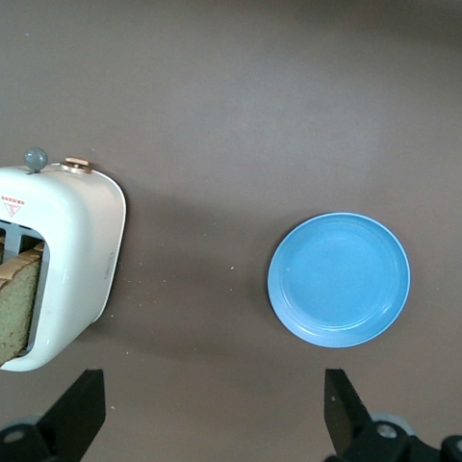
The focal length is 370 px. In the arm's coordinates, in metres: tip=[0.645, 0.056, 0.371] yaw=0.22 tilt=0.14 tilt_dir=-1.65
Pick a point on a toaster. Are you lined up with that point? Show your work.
Toaster: at (73, 250)
Going straight down, the gripper lands at: (243, 220)
Error right in the image ≈ -0.175 m
Error up in the image ≈ -0.002 m
Image right, in the arm's axes = (cos(yaw), sin(yaw)) = (cos(0.22), sin(0.22)) = (0.976, 0.218)
Image up, in the arm's axes = (-sin(yaw), cos(yaw)) = (-0.218, 0.976)
Move = error right * image right + error up * image up = -0.175 * (0.976, 0.218) + (-0.002) * (-0.218, 0.976) = (-0.170, -0.040) m
New position = tip + move = (0.645, 0.056) + (-0.170, -0.040) = (0.475, 0.016) m
Distance to move = sqrt((-0.170)^2 + (-0.040)^2) = 0.175 m
Lined up (within 0.02 m)? 0.175 >= 0.02, so no
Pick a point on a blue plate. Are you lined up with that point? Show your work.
Blue plate: at (339, 279)
Going straight down, the gripper lands at: (243, 220)
Error right in the image ≈ 0.139 m
Error up in the image ≈ -0.088 m
Image right, in the arm's axes = (cos(yaw), sin(yaw)) = (cos(0.22), sin(0.22)) = (0.976, 0.218)
Image up, in the arm's axes = (-sin(yaw), cos(yaw)) = (-0.218, 0.976)
Move = error right * image right + error up * image up = 0.139 * (0.976, 0.218) + (-0.088) * (-0.218, 0.976) = (0.155, -0.056) m
New position = tip + move = (0.645, 0.056) + (0.155, -0.056) = (0.800, 0.000) m
Distance to move = sqrt(0.155^2 + (-0.056)^2) = 0.165 m
Lined up (within 0.02 m)? 0.165 >= 0.02, so no
